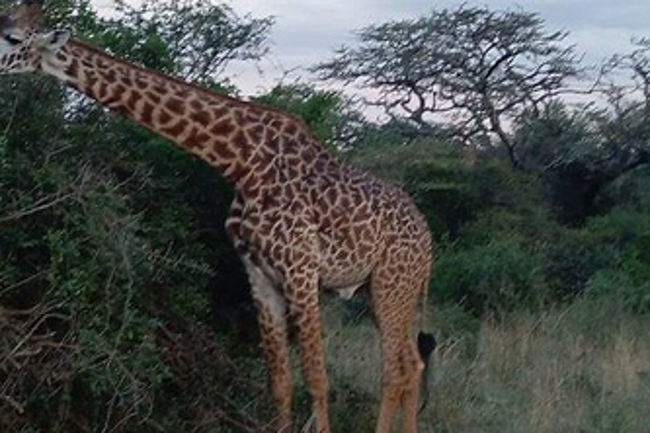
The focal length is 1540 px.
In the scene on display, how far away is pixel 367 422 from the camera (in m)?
9.90

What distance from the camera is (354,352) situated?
11.2 metres

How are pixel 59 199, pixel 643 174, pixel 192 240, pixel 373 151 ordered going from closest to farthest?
pixel 59 199 → pixel 192 240 → pixel 373 151 → pixel 643 174

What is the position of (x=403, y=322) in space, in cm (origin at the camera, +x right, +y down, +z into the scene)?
(47, 65, 945)

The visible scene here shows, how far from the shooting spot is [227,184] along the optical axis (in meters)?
9.38

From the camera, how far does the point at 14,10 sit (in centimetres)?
850

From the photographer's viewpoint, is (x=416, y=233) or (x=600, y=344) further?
(x=600, y=344)

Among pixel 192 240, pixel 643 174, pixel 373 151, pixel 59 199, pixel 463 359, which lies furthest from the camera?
pixel 643 174

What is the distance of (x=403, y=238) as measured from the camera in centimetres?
945

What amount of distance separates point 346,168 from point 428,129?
13464 millimetres

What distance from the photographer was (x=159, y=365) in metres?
7.73

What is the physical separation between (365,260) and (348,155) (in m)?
3.63

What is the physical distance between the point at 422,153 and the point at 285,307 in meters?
9.61

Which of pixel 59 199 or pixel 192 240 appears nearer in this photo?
pixel 59 199

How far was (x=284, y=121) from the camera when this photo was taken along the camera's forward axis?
357 inches

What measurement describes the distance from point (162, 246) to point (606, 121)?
50.9ft

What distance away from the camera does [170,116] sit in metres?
8.66

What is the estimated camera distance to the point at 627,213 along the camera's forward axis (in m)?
19.8

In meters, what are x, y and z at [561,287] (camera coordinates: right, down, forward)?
(2.55, 0.77, 16.93)

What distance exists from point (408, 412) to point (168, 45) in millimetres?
2834

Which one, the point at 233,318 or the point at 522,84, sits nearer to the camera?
the point at 233,318

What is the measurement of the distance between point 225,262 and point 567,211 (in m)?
14.0

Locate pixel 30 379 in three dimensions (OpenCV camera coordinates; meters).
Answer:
(-1.42, 0.79, 7.33)
